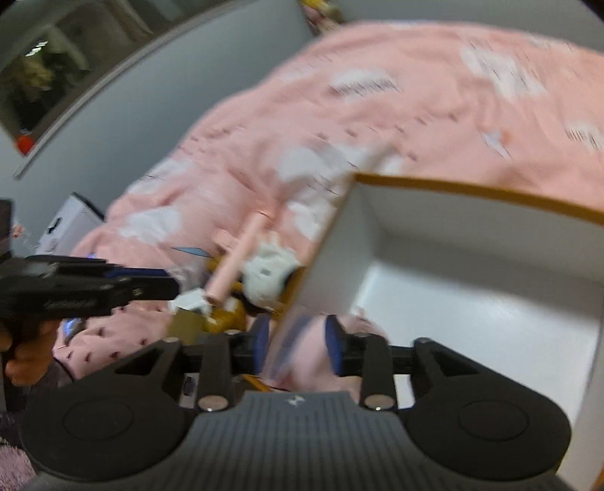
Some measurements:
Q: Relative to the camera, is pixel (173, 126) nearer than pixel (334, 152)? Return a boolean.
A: false
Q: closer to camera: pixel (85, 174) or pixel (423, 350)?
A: Pixel (423, 350), I think.
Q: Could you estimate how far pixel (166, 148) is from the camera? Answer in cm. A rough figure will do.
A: The camera is 135 centimetres from pixel (166, 148).
